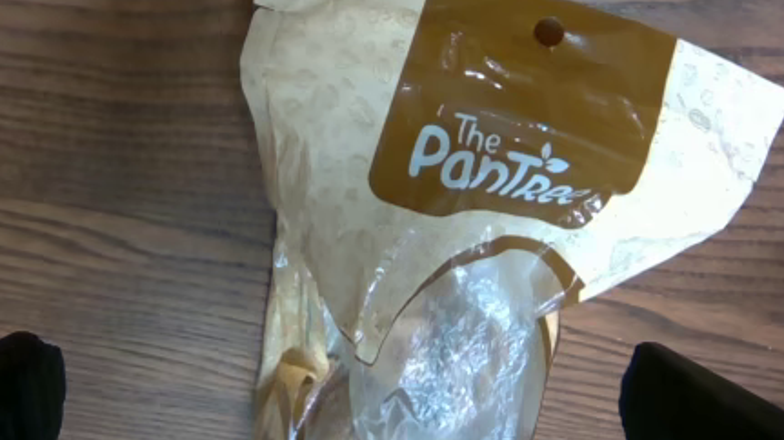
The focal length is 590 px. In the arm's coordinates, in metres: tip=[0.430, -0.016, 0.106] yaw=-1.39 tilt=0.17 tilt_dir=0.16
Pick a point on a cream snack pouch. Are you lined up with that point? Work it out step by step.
Cream snack pouch: pixel (513, 142)
Spot straight below the gripper: (332, 221)
Error right in the image ≈ 0.045 m
Error up in the image ≈ 0.022 m
Image right, in the arm's axes = (cos(yaw), sin(yaw)) = (cos(-1.39), sin(-1.39)) = (0.180, -0.984)
Image up, in the arm's axes = (-sin(yaw), cos(yaw)) = (0.984, 0.180)
Move = error right · image right + error up · image up = 0.045 · (0.180, -0.984) + 0.022 · (0.984, 0.180) = (0.030, -0.040) m
Target = tip + move = (0.430, -0.016) + (0.030, -0.040) = (0.460, -0.056) m
Distance to move = √(0.030² + (-0.040)²) = 0.050 m
Lined up (within 0.02 m)? 0.050 ≥ 0.02, so no
